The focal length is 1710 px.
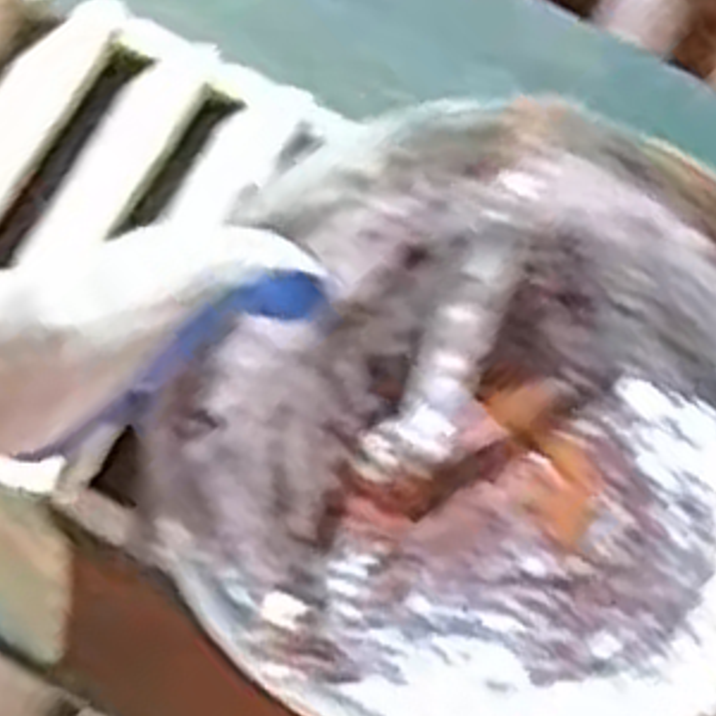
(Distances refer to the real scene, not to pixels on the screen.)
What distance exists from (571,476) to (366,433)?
73mm

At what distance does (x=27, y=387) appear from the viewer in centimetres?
50.7

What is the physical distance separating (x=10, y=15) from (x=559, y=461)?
11.40 inches

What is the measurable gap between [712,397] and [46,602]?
9.39 inches

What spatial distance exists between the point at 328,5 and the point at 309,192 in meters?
0.168

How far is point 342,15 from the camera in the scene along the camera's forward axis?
2.361ft

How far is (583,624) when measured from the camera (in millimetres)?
569

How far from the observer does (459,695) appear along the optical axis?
564 mm

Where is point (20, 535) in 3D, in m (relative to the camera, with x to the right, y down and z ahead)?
(-0.115, 0.060, 0.616)

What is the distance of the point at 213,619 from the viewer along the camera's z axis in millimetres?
524

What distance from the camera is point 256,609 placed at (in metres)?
0.550

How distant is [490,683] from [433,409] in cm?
9.1

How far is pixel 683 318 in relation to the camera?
593 millimetres

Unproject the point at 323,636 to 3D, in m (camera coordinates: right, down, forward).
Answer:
(-0.010, 0.089, 0.568)

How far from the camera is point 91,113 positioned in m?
0.679

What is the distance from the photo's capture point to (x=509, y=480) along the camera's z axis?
23.13 inches

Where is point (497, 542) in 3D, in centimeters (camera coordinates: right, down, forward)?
(4.7, 6.2, 58.2)
